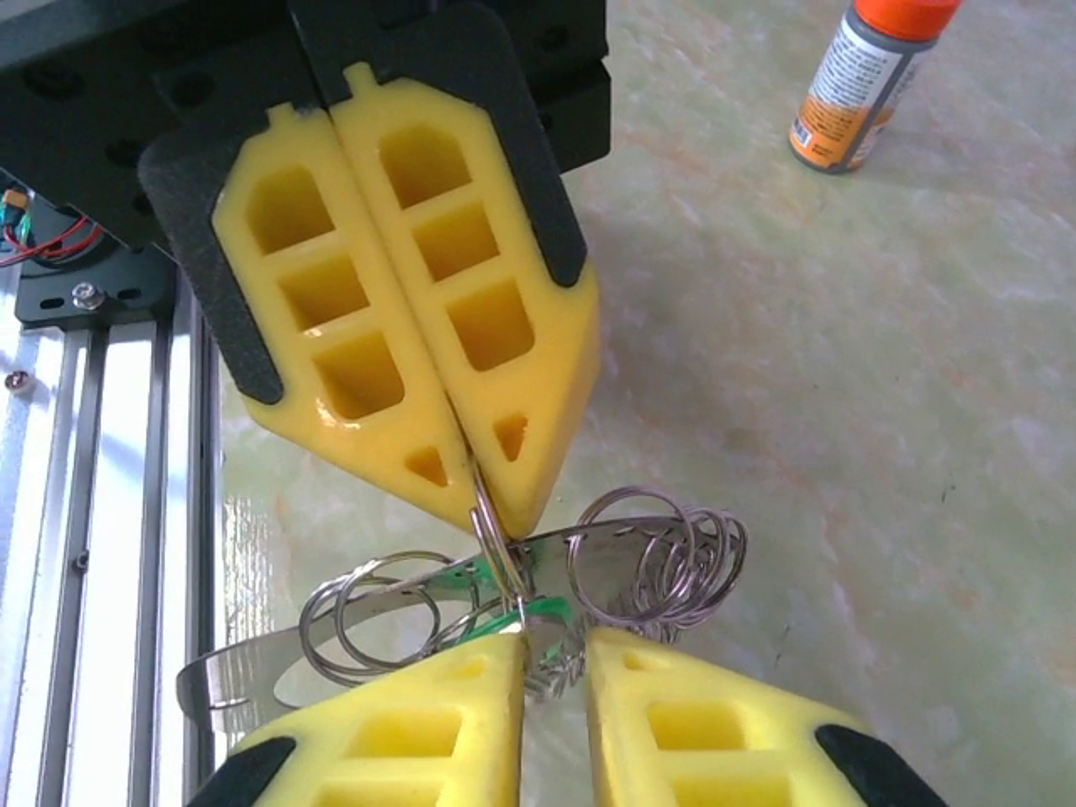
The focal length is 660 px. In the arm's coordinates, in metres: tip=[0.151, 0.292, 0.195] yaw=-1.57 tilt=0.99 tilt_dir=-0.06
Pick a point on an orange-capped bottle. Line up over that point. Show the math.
Orange-capped bottle: pixel (866, 76)
Going straight down, the gripper lands at: (509, 753)
Offset right in the picture: about 0.193 m
Offset up in the picture: about 0.330 m
Picture right, in the arm's axes = (cos(yaw), sin(yaw)) = (cos(-1.57), sin(-1.57)) = (0.001, -1.000)
Picture up, in the arm's axes = (-sin(yaw), cos(yaw)) = (1.000, 0.001)
Move = offset right * picture right + offset up * picture up = 0.193 * (0.001, -1.000) + 0.330 * (1.000, 0.001) = (0.330, -0.193) m
Goal = tip + move = (0.151, 0.292) + (0.330, -0.193) = (0.481, 0.099) m
Distance to move = sqrt(0.330^2 + (-0.193)^2) = 0.382 m
Lined up before moving (within 0.02 m)? 0.382 >= 0.02, so no
